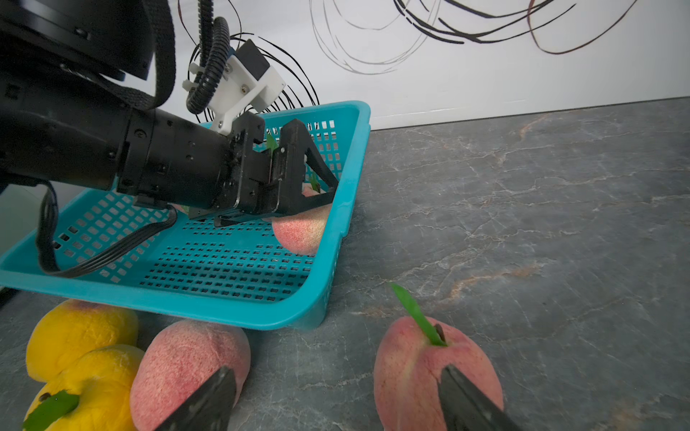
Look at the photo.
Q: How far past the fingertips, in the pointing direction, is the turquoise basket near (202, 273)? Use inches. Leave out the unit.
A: 7.1
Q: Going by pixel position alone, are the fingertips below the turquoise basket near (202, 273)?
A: yes
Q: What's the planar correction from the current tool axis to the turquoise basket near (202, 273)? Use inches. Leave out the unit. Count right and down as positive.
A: (-6.8, 4.4)
